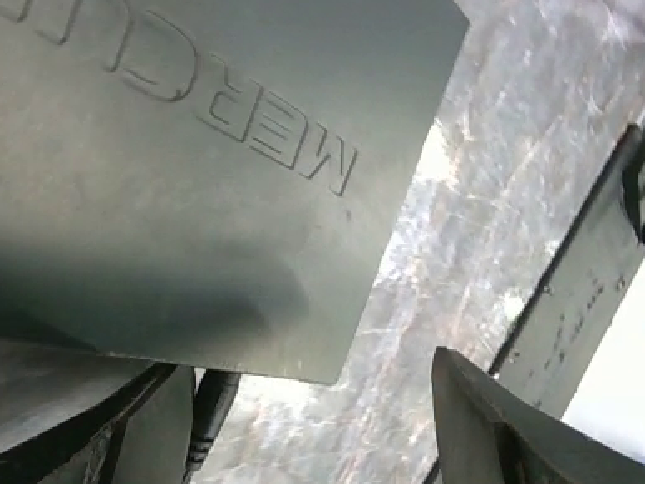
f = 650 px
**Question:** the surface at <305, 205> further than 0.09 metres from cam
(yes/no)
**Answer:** yes

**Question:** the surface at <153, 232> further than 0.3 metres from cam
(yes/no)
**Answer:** no

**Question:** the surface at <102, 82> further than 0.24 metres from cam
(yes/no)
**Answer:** no

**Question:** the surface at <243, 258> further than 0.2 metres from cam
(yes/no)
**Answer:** no

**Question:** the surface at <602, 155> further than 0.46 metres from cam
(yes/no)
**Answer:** no

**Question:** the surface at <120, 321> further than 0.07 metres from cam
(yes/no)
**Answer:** yes

